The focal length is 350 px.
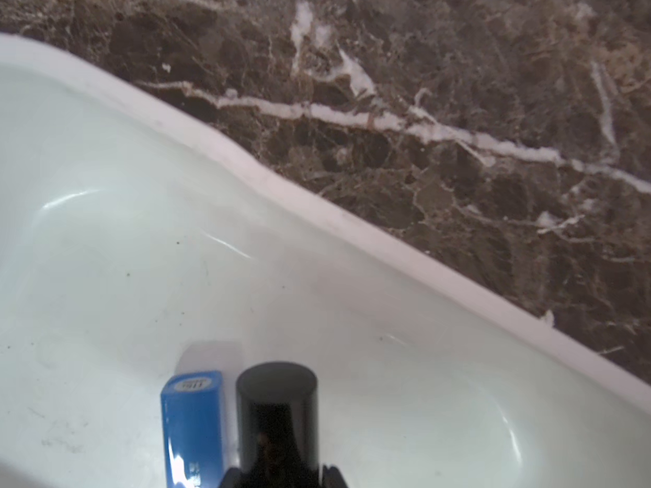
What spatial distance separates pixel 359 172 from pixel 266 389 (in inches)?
3.61

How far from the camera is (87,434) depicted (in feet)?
0.394

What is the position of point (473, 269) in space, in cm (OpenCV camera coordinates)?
(5.9, 1.0, 15.3)

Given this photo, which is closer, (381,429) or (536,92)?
(381,429)

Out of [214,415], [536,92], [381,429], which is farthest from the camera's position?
[536,92]

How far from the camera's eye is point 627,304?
0.166 meters

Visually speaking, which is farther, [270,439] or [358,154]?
[358,154]

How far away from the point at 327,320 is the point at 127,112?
9.6 cm

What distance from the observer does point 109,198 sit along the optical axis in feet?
0.402

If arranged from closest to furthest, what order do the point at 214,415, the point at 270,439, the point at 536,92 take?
1. the point at 270,439
2. the point at 214,415
3. the point at 536,92

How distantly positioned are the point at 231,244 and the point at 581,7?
172 mm

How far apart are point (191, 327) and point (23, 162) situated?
75 millimetres

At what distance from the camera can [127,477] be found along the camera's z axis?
12.2cm

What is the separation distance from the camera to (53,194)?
0.383 feet

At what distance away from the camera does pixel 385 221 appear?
147 mm

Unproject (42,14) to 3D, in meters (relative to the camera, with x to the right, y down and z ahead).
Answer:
(-0.108, -0.082, 0.124)

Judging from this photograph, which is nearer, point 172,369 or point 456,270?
point 172,369

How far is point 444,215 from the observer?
15.2 centimetres

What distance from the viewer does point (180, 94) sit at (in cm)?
13.3

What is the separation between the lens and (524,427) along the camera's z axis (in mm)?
144

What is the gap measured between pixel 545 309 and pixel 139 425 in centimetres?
16.9

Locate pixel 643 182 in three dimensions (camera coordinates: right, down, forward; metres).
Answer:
(0.133, -0.024, 0.169)

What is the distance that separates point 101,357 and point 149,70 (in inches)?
4.10
